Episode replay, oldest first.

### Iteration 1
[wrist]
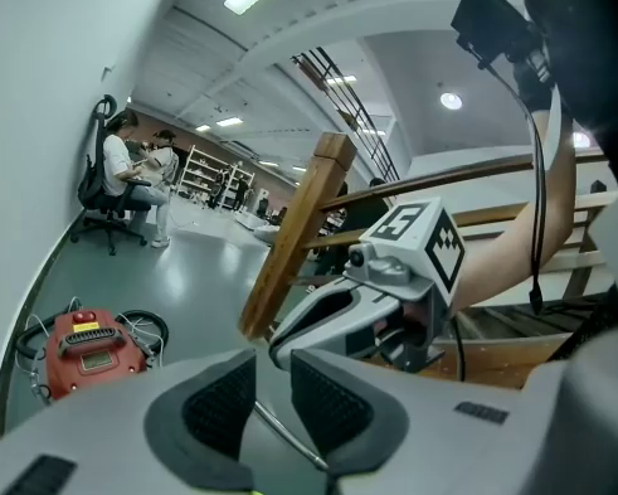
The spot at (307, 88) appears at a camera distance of 242 cm.
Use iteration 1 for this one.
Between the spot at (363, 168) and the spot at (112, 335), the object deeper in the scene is the spot at (363, 168).
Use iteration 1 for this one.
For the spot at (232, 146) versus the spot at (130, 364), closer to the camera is the spot at (130, 364).

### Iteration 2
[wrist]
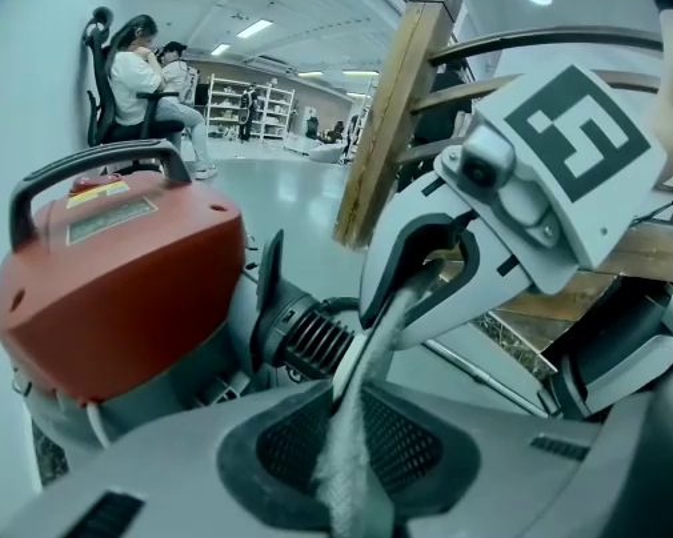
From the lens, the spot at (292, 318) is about 12 cm away.
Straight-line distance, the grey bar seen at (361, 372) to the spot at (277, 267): 9 cm.

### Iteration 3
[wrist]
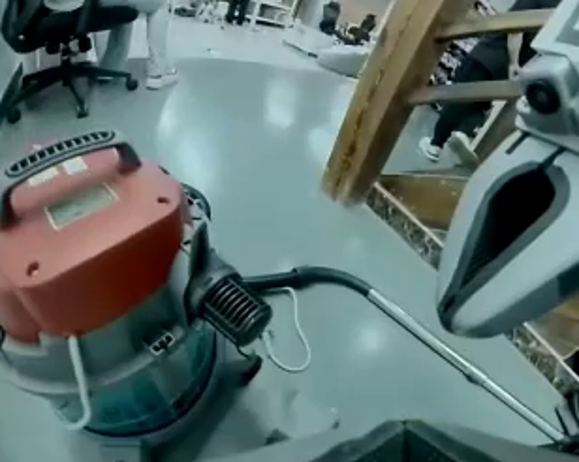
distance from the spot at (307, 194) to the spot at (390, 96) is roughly 47 cm
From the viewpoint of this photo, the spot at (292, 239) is 92 cm away.

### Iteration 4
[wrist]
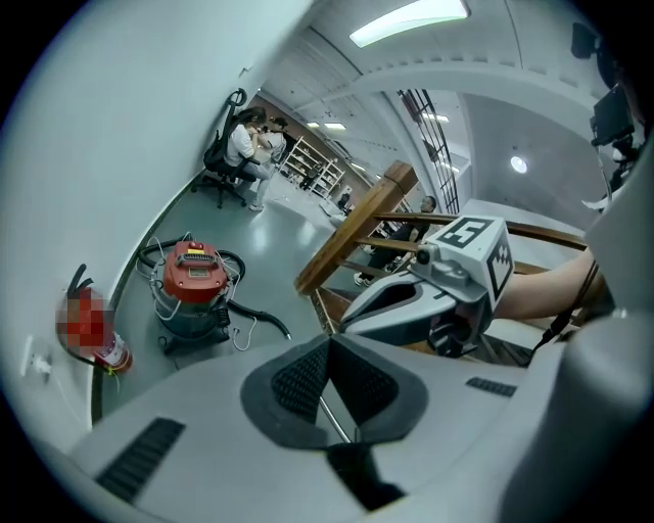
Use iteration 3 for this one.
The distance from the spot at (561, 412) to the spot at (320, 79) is 301 cm.
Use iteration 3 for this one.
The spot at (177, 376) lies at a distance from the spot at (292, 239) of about 60 cm.
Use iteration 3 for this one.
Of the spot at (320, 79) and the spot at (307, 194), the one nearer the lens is the spot at (307, 194).
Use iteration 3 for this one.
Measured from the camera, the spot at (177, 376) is 37 cm away.
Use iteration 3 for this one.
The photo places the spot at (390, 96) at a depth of 83 cm.
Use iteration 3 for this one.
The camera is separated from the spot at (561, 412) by 51 cm.
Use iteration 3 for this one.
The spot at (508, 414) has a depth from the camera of 52 cm.
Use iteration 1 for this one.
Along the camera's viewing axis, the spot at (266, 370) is 90 cm out.
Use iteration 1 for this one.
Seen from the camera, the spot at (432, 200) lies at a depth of 16 cm.
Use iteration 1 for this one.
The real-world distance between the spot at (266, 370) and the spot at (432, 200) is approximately 109 cm.
